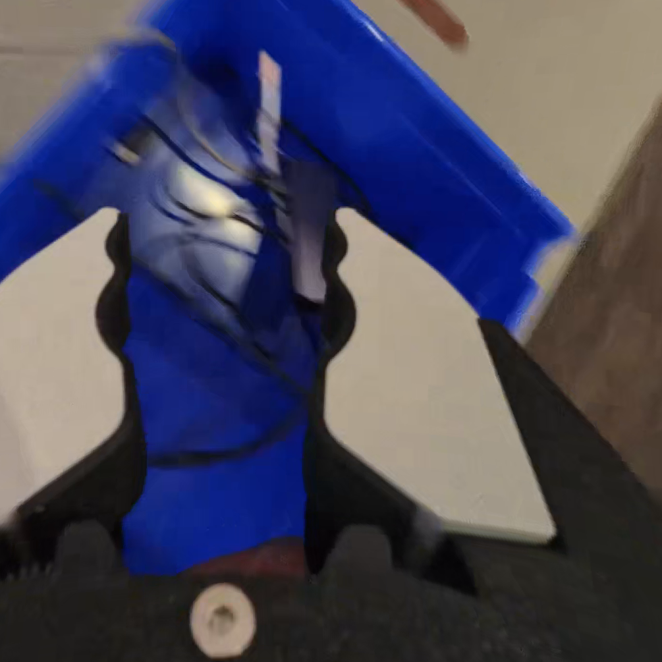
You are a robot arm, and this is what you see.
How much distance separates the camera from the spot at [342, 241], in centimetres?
11.4 centimetres
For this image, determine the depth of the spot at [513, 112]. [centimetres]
38.6 centimetres
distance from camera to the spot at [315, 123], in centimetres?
30.3 centimetres
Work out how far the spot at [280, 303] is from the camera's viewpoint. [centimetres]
32.3 centimetres
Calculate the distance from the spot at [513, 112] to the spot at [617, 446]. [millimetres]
1286 millimetres
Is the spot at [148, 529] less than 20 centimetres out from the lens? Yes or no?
No
